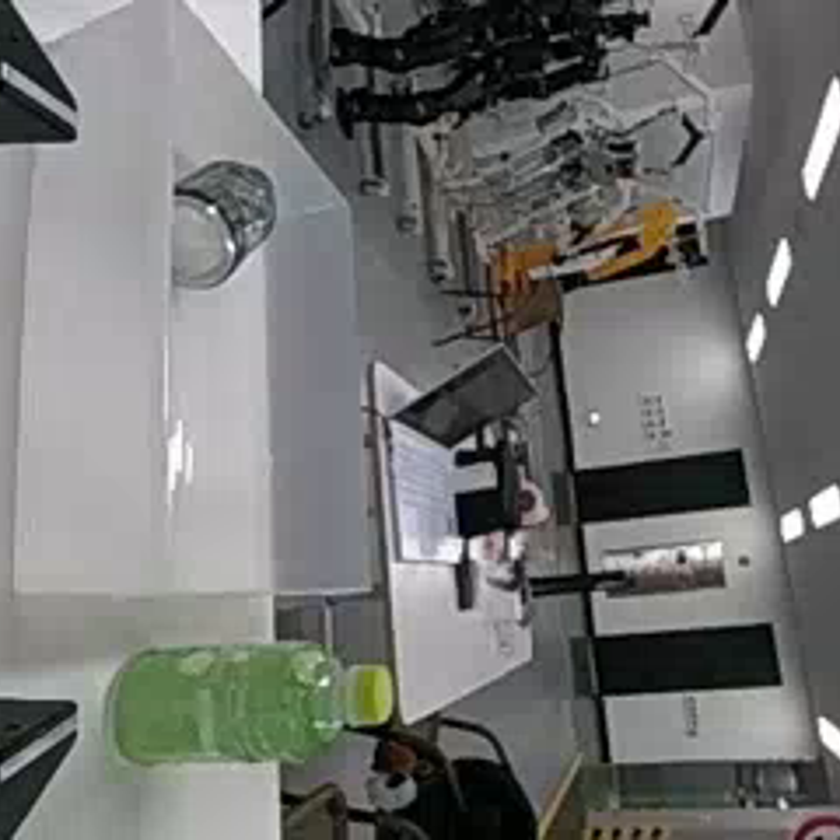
Sanity check: how long is the bottle really (inches)? Round it. Spell it out.

Six inches.

Quick check: width of the bottle (inches)? Round it. Spell it out.

Two inches.

